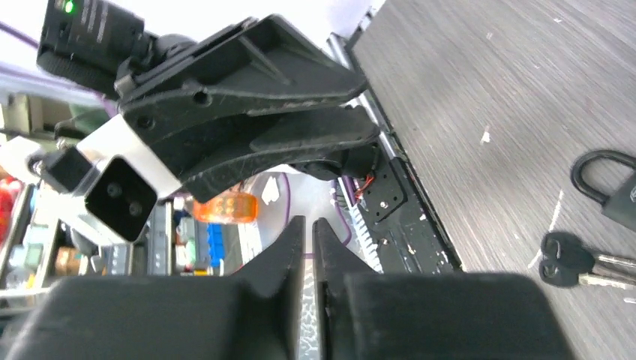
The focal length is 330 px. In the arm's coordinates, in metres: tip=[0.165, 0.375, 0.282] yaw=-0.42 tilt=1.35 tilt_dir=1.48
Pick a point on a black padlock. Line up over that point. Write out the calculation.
Black padlock: pixel (619, 204)
Spot straight below the gripper: (554, 250)
Error right in the image ≈ 0.057 m
Error up in the image ≈ 0.029 m
Image right, in the arm's axes = (cos(yaw), sin(yaw)) = (cos(-0.42), sin(-0.42)) = (0.913, -0.408)
Image up, in the arm's axes = (-sin(yaw), cos(yaw)) = (0.408, 0.913)
Move = error right * image right + error up * image up = 0.057 * (0.913, -0.408) + 0.029 * (0.408, 0.913) = (0.064, 0.003) m
Target = tip + move = (0.165, 0.375) + (0.064, 0.003) = (0.229, 0.378) m
Length of the move = sqrt(0.064^2 + 0.003^2) = 0.064 m
Lined up already (within 0.02 m)? 0.064 >= 0.02, so no
